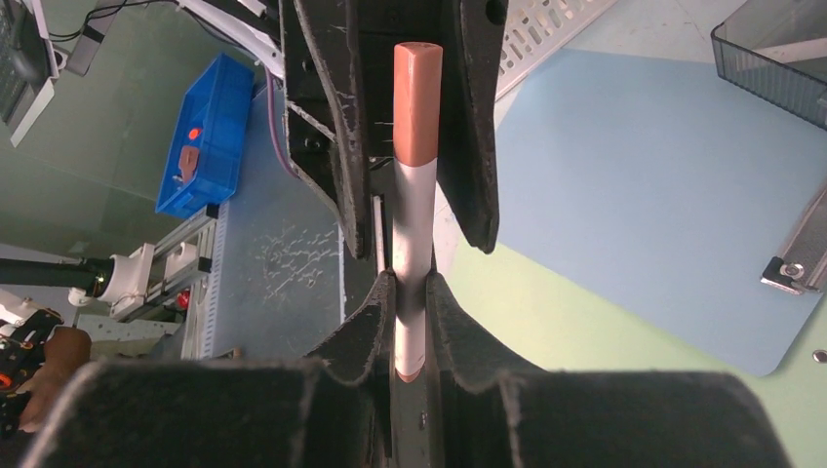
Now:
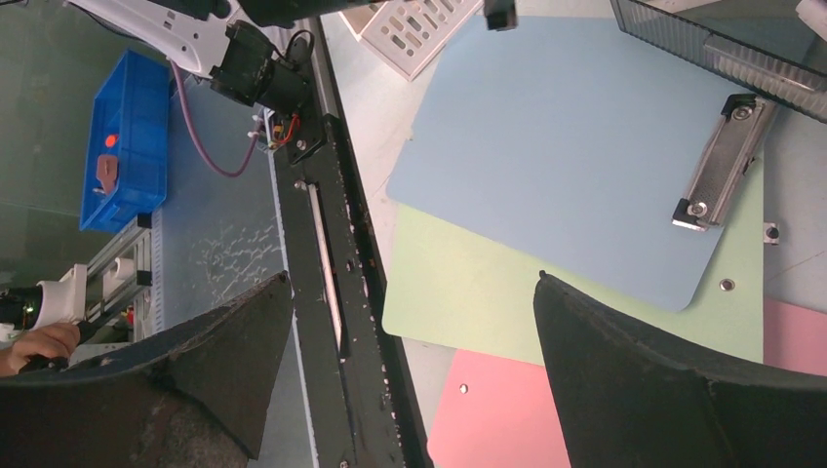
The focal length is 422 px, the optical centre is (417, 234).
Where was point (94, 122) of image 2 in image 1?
[181, 115]
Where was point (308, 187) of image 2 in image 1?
[373, 198]
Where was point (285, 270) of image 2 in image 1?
[340, 276]
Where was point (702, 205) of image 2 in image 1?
[798, 266]
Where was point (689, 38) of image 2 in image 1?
[800, 90]
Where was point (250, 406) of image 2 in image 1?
on the gripper
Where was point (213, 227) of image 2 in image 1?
[275, 225]
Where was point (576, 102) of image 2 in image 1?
[662, 145]
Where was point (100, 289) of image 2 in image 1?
[163, 269]
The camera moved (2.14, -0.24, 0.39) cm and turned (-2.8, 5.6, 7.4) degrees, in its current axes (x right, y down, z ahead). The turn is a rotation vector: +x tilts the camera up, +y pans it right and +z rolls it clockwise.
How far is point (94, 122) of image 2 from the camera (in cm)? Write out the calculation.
In image 1: (181, 115)
Lens distortion: small
With the camera's turn undone = (181, 115) rotated by (2.8, -5.6, -7.4) degrees = (103, 121)
Disparity in x = 103 - 94 = 9 px, too small to triangulate
Estimated depth ≈ 91.6 cm
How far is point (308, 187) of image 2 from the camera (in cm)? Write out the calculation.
In image 1: (373, 198)
Lens distortion: small
With the camera's turn undone = (373, 198) rotated by (2.8, -5.6, -7.4) degrees = (325, 185)
Disparity in x = 325 - 308 = 17 px
Pixels from centre = 325 - 417 = -92 px
Depth = (focal length * move right - pixels from centre * move ahead) / disparity = (422 * 2.14 - (-92) * 0.39) / 17 = (903.08 - (-35.88)) / 17 = 938.96 / 17 = 55.2 cm
